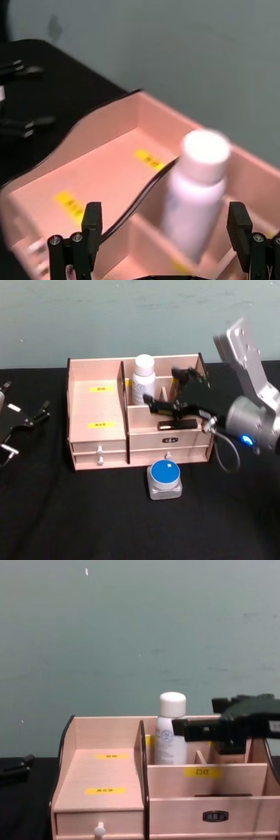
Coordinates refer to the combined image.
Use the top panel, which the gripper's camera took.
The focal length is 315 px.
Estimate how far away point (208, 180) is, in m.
0.221
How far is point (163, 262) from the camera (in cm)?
25.5
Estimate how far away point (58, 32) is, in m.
0.800
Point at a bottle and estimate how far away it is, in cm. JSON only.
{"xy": [197, 190], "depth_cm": 22.5}
